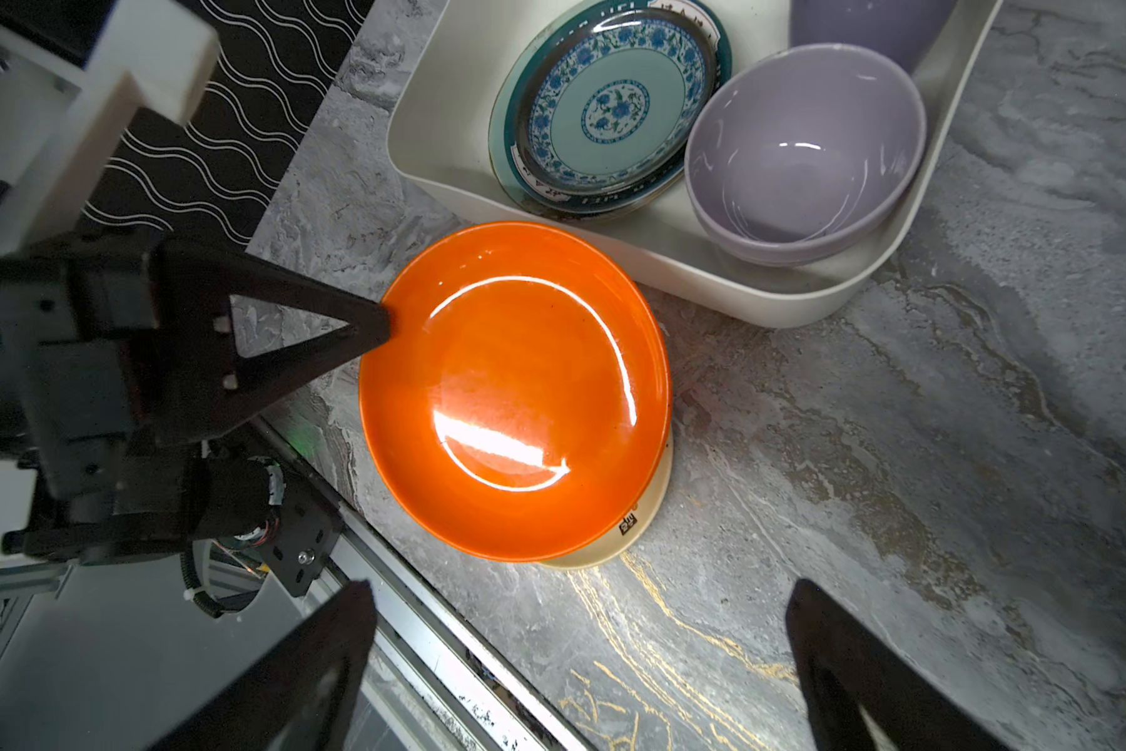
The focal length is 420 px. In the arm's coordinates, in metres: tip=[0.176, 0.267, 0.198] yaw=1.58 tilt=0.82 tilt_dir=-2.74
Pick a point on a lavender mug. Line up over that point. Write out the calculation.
Lavender mug: at (894, 27)
Where the gripper would land: (689, 530)
Gap right in the image ≈ 0.133 m
Gap up in the image ≈ 0.240 m
Image right, in the arm's axes = (cos(yaw), sin(yaw)) = (cos(1.58), sin(1.58)) = (-0.009, 1.000)
Image up, in the arm's axes = (-sin(yaw), cos(yaw)) = (-1.000, -0.009)
Move = gap right · image right + gap up · image up = 0.133 · (-0.009, 1.000) + 0.240 · (-1.000, -0.009) = (-0.241, 0.131) m
Target = tip + move = (0.176, 0.267) + (-0.241, 0.131) = (-0.065, 0.398) m
Distance to move = √((-0.241)² + 0.131²) = 0.274 m
Lined up before moving (within 0.02 m)? 0.274 ≥ 0.02, so no
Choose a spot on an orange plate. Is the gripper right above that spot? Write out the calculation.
Orange plate: at (515, 387)
Where the gripper would land: (689, 530)
Gap right in the image ≈ -0.070 m
Gap up in the image ≈ 0.072 m
Image right, in the arm's axes = (cos(yaw), sin(yaw)) = (cos(1.58), sin(1.58)) = (-0.009, 1.000)
Image up, in the arm's axes = (-sin(yaw), cos(yaw)) = (-1.000, -0.009)
Move = gap right · image right + gap up · image up = -0.070 · (-0.009, 1.000) + 0.072 · (-1.000, -0.009) = (-0.071, -0.071) m
Target = tip + move = (0.176, 0.267) + (-0.071, -0.071) = (0.105, 0.196) m
Distance to move = √((-0.071)² + (-0.071)²) = 0.100 m
Lined up (within 0.02 m)? 0.100 ≥ 0.02, so no
